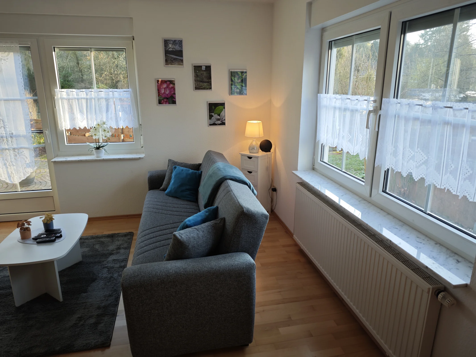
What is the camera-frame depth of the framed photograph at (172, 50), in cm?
363.2
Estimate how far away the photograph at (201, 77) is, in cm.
376.7
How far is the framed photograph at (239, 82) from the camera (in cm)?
385.2
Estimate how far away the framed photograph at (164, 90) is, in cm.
372.3
